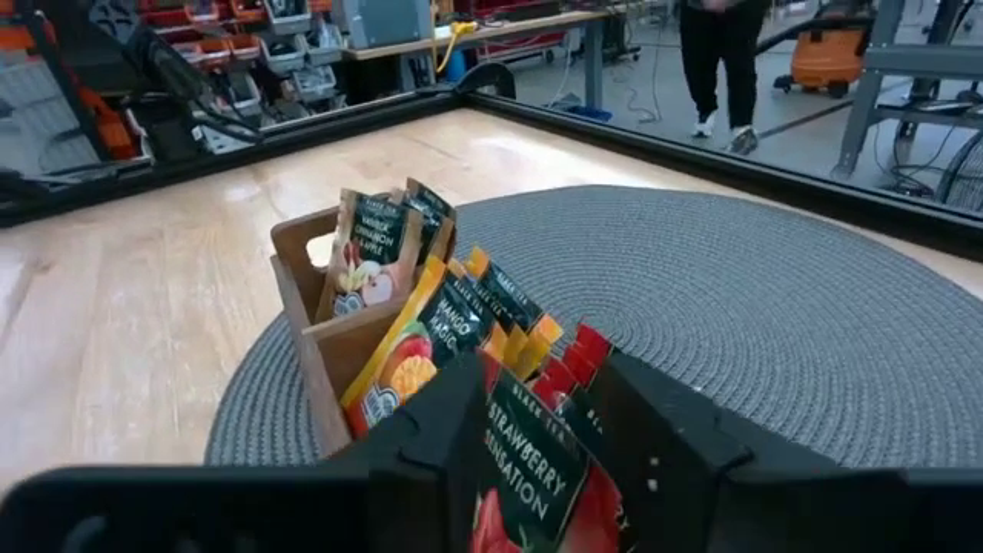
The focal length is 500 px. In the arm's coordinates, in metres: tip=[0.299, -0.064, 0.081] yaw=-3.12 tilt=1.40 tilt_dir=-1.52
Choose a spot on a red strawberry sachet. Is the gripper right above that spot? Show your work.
Red strawberry sachet: pixel (522, 463)
Where the gripper would land: (549, 426)
Error right in the picture ≈ -0.007 m
Error up in the picture ≈ -0.005 m
Picture right, in the arm's axes = (cos(yaw), sin(yaw)) = (cos(-3.12), sin(-3.12)) = (-1.000, -0.022)
Picture up, in the arm's axes = (-sin(yaw), cos(yaw)) = (0.022, -1.000)
Move = error right × picture right + error up × picture up = -0.007 × (-1.000, -0.022) + (-0.005) × (0.022, -1.000) = (0.007, 0.005) m
Target = tip + move = (0.299, -0.064) + (0.007, 0.005) = (0.306, -0.059) m
Length of the move = √(0.007² + 0.005²) = 0.009 m
Lined up (within 0.02 m)? 0.009 < 0.02, so yes
